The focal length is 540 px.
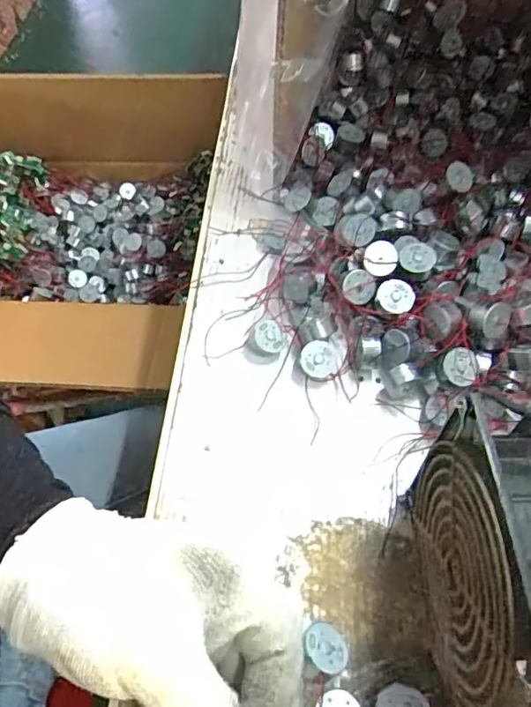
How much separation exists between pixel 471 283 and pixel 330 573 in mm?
210

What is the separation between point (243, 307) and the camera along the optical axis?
1.292ft

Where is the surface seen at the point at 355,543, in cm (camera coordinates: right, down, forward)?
(5.1, 10.7, 30.5)

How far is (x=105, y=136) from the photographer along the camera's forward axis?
2.397 ft

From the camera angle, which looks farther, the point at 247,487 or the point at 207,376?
the point at 207,376

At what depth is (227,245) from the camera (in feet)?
1.440

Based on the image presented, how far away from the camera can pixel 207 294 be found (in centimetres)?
40.2

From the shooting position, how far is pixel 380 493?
322 millimetres

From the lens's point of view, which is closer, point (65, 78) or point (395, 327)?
point (395, 327)

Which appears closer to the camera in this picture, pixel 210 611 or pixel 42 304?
pixel 210 611

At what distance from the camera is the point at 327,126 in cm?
45.7

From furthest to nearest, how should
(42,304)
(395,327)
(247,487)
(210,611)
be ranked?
(42,304), (395,327), (247,487), (210,611)

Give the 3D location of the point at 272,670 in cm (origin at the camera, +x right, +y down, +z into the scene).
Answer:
(0.3, 12.1, 20.7)

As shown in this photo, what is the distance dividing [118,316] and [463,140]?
0.389 m

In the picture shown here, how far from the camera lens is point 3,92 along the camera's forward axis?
67.7cm

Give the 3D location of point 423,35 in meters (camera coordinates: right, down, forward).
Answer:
(0.142, -0.286, 0.487)

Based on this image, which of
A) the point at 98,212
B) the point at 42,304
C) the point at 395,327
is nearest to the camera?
the point at 395,327

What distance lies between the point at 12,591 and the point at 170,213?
57.4 centimetres

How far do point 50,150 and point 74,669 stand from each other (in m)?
0.720

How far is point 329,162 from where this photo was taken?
0.452m

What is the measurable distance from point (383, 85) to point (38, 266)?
0.464 meters

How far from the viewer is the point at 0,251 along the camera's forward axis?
0.674 metres

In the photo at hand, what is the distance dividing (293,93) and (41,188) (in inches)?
19.14
